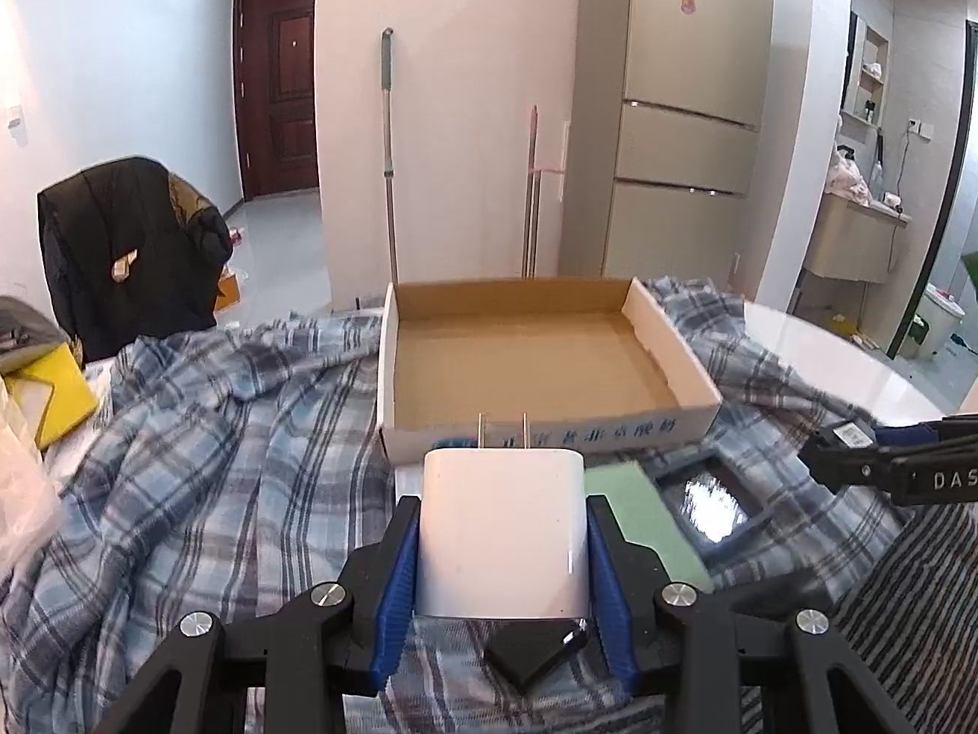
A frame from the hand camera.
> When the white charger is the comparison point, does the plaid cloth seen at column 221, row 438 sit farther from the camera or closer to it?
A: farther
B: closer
A
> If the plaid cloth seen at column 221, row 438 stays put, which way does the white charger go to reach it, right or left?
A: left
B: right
A
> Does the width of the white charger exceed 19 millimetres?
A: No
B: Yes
B
